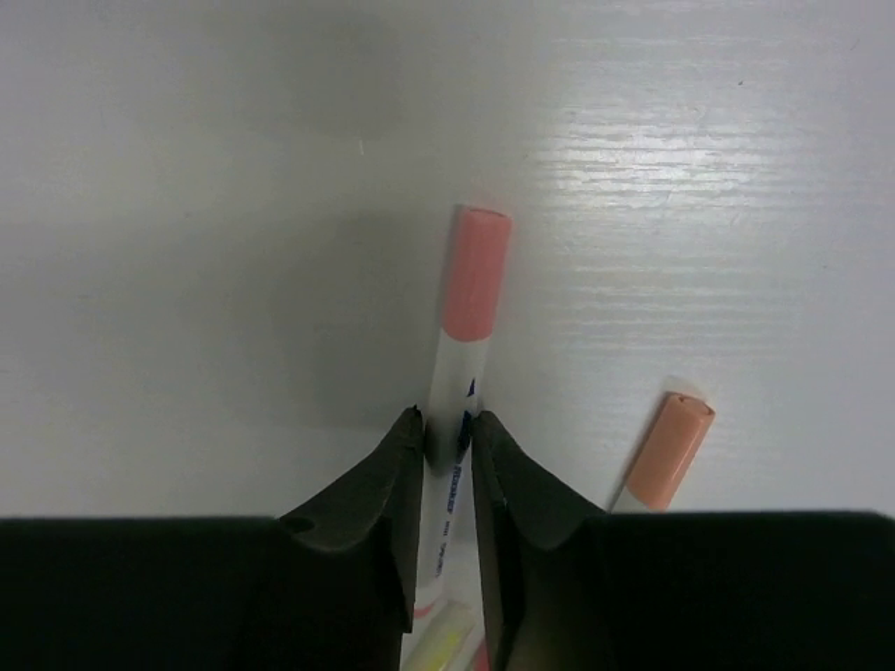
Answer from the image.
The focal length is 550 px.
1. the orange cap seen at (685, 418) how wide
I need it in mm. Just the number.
13
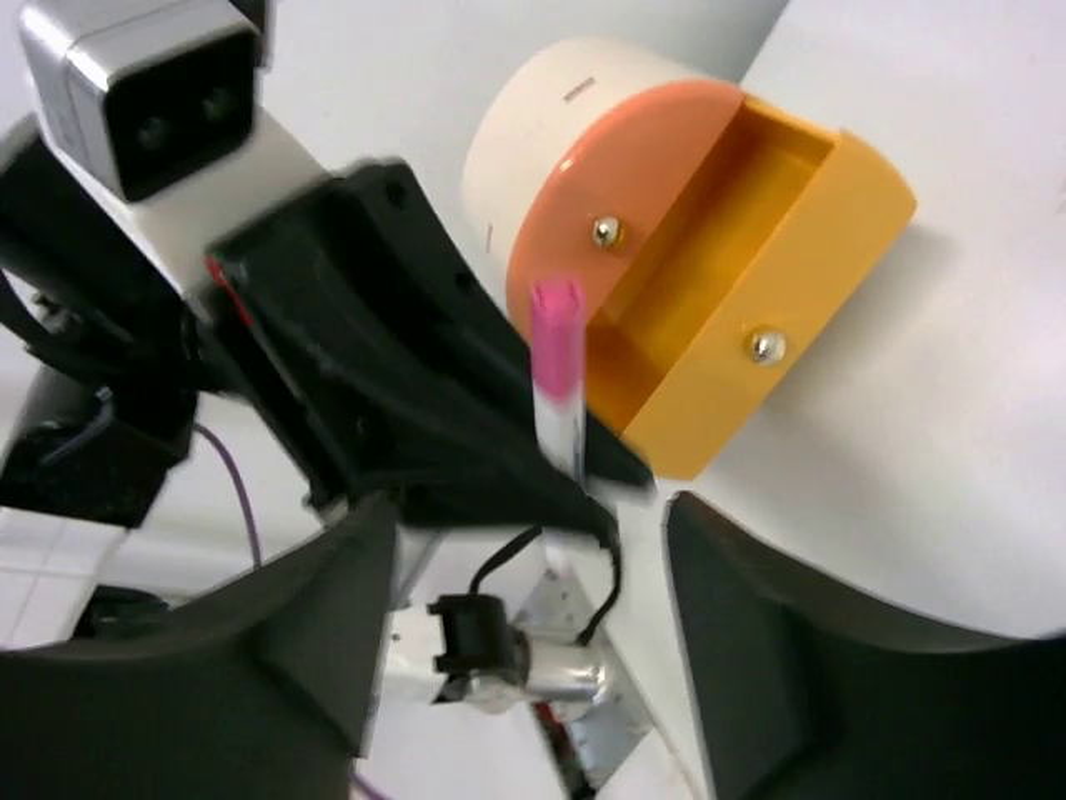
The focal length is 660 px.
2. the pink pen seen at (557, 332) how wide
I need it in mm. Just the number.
13
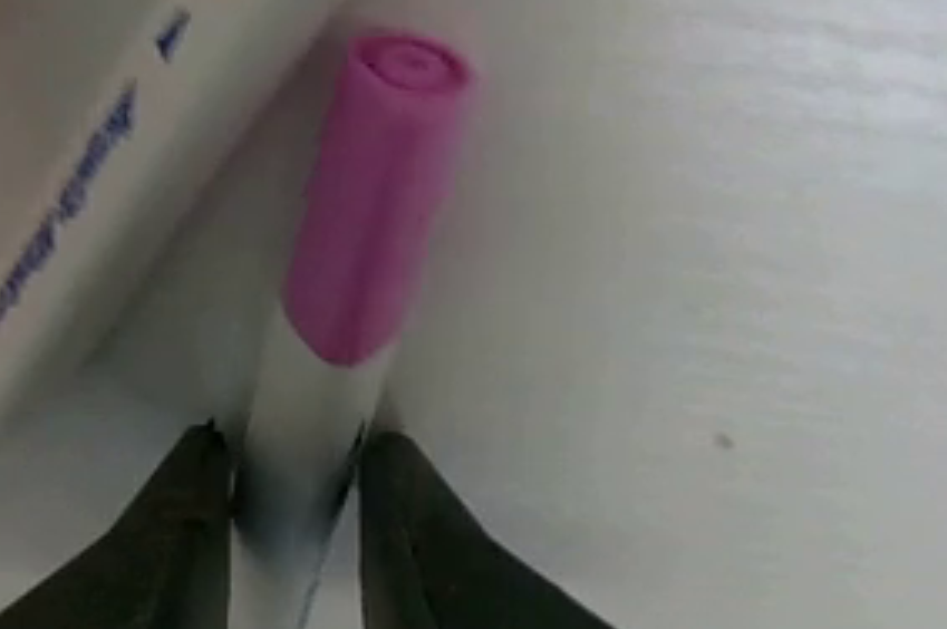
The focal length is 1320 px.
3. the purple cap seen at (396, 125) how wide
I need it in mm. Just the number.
11
